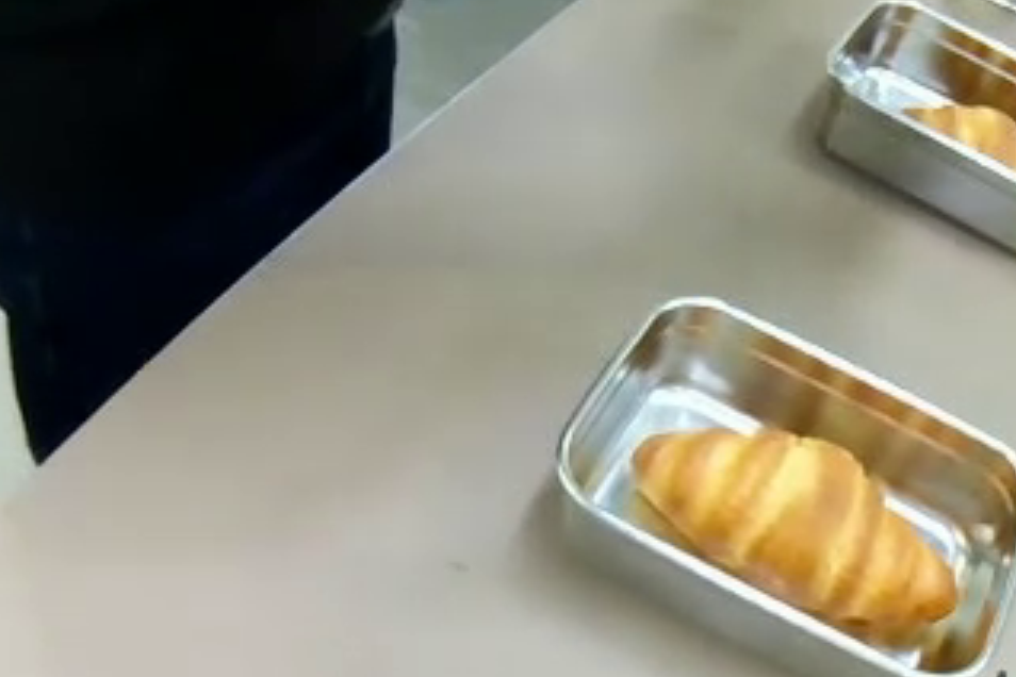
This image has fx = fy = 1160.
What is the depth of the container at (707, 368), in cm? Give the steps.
Actual size: about 12.6 cm
Edges: (732, 636), (865, 370)
Size in pixels = sqrt((865 - 732)^2 + (636 - 370)^2) = 297 px
Depth = focal length * actual size / size in pixels = 1160 * 12.6 / 297 = 49.2 cm
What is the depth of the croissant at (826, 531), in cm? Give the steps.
Actual size: about 14.6 cm
Edges: (650, 438), (957, 601)
Size in pixels = sqrt((957 - 650)^2 + (601 - 438)^2) = 348 px
Depth = focal length * actual size / size in pixels = 1160 * 14.6 / 348 = 48.7 cm
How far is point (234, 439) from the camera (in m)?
0.47
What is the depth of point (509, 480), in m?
0.49
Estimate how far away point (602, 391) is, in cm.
46.5
